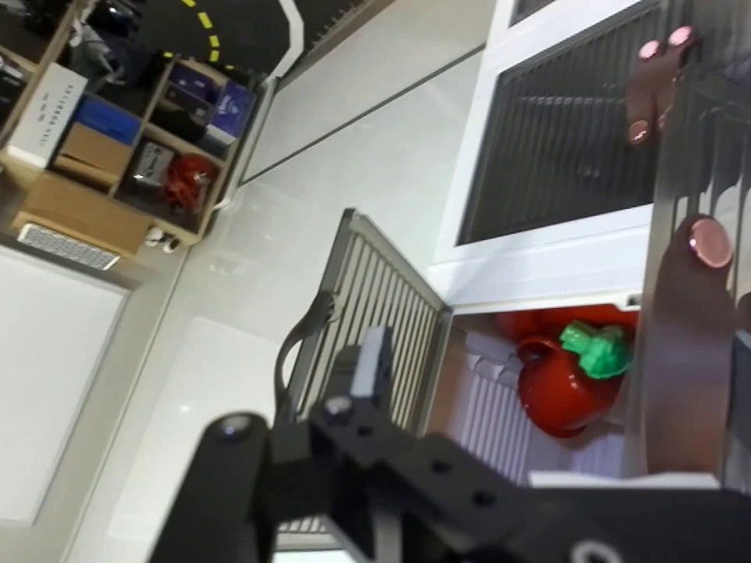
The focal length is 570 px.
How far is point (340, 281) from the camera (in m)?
0.371
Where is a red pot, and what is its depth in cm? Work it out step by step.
Position in the image: (567, 399)
Edge pixels: (523, 369), (600, 416)
Size in pixels = sqrt((600 - 523)^2 + (416 - 369)^2) = 90 px
Real size ≈ 9.1 cm
Depth = focal length * real size / size in pixels = 570 * 9.1 / 90 = 57.6 cm
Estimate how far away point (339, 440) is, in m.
0.105
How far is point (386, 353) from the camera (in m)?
0.140
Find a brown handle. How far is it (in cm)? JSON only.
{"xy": [536, 342], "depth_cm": 59.1}
